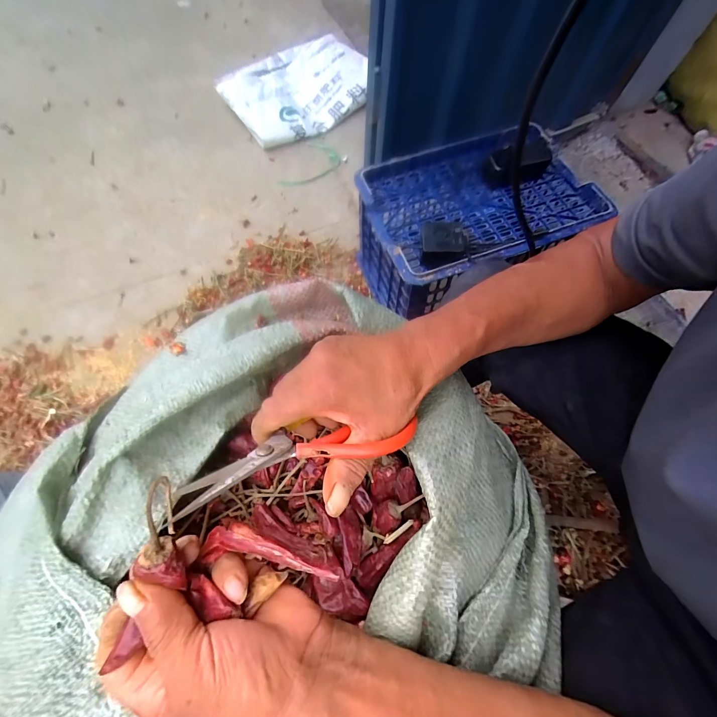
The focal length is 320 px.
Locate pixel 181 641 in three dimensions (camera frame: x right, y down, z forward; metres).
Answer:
(-0.092, 0.147, 0.168)

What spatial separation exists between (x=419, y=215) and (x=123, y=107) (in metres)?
1.192

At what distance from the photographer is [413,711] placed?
18.5 cm

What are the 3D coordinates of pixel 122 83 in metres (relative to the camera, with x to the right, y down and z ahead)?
(-0.807, -0.941, 1.110)

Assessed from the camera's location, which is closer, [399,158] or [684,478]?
[684,478]

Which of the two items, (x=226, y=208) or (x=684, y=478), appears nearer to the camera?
(x=684, y=478)

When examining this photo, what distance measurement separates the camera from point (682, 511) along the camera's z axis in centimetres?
21.7

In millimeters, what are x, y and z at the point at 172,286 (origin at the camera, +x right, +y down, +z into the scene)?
(-516, -200, 902)

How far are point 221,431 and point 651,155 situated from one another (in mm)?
1677

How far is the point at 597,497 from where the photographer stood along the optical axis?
2.200 ft

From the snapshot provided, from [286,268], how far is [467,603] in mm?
856

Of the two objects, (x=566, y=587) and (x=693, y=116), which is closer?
(x=566, y=587)

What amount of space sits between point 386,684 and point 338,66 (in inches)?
60.46

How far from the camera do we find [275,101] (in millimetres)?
1058

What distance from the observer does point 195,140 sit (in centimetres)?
111.0

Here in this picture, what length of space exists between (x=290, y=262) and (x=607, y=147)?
125.9cm

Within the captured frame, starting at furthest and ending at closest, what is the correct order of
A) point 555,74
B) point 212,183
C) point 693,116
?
point 693,116, point 212,183, point 555,74

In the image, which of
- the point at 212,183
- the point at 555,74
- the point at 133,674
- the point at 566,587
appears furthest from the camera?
the point at 212,183

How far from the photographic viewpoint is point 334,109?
44.81 inches

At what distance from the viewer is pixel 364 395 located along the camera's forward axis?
227mm

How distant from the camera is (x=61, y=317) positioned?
0.838 metres

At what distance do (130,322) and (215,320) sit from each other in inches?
27.55

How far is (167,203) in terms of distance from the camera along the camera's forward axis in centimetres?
100.1
